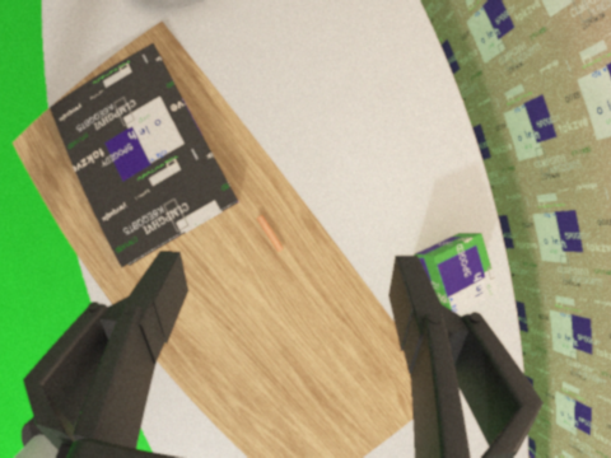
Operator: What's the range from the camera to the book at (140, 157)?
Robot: 37.1 centimeters from the camera.
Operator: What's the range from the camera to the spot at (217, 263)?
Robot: 40.8 centimeters from the camera.
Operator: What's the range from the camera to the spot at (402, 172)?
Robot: 44.0 centimeters from the camera.
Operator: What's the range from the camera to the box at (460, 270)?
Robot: 39.2 centimeters from the camera.
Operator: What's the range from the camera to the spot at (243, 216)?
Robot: 41.3 centimeters from the camera.
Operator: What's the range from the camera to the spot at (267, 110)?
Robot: 41.8 centimeters from the camera.
